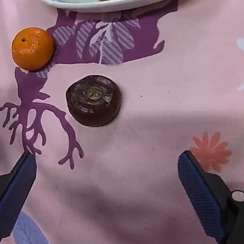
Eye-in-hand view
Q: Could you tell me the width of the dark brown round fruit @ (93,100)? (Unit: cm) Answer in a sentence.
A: It's about 4.3 centimeters across.
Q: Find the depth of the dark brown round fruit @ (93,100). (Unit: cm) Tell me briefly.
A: Estimated at 15.8 centimeters.
